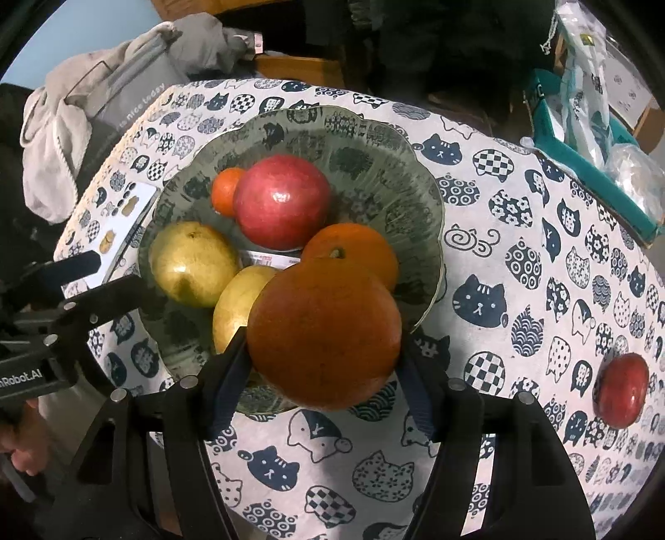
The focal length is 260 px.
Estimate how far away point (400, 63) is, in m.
0.33
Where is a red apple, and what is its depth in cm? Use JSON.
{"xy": [282, 195], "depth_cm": 15.1}
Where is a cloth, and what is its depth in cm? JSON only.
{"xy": [527, 218], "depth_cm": 15.4}
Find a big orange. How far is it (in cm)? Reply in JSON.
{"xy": [324, 325], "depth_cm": 8.6}
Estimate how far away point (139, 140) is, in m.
0.31
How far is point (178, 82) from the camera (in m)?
0.36
